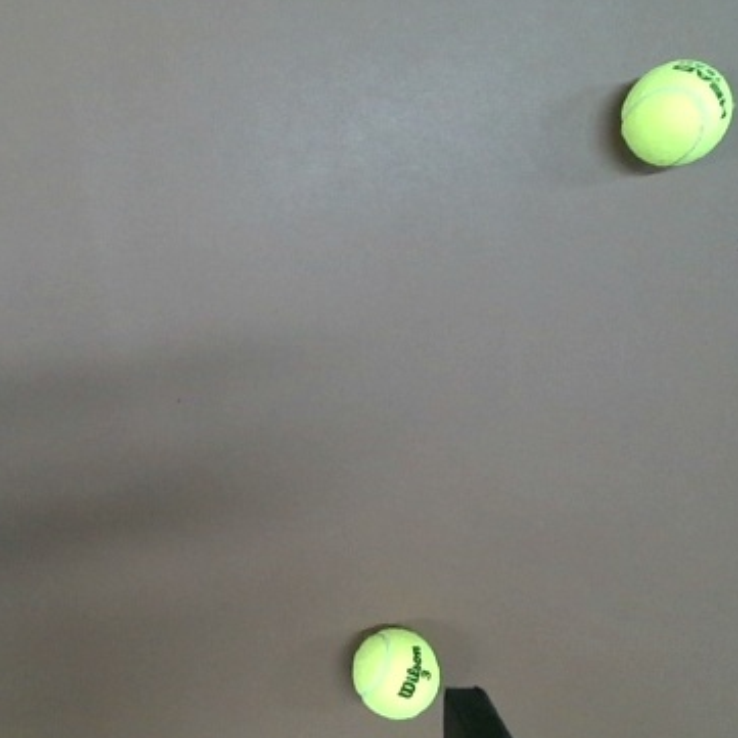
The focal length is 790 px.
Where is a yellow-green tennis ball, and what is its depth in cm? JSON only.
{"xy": [679, 105], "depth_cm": 50.7}
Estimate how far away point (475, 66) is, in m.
0.557
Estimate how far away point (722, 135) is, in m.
0.519
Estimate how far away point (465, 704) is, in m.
0.153
